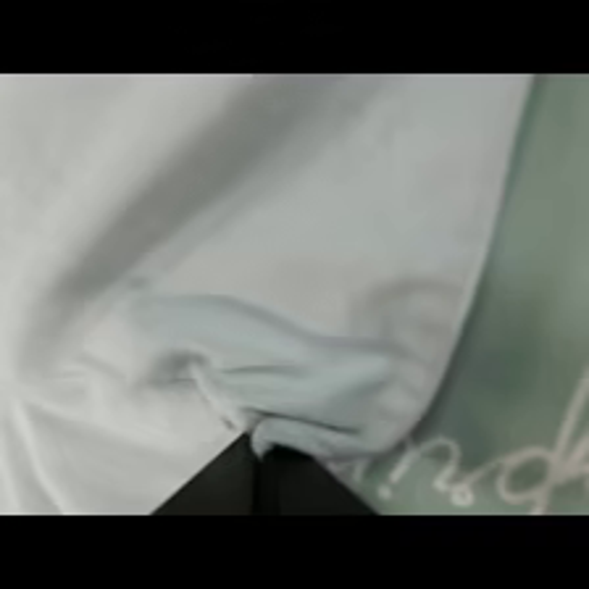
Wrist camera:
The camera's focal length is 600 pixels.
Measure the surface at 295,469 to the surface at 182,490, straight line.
2.9 cm
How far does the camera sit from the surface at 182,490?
The camera is 14.2 cm from the surface at 182,490.
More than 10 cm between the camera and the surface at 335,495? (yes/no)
Yes
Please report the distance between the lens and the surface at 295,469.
15.3 cm or so.
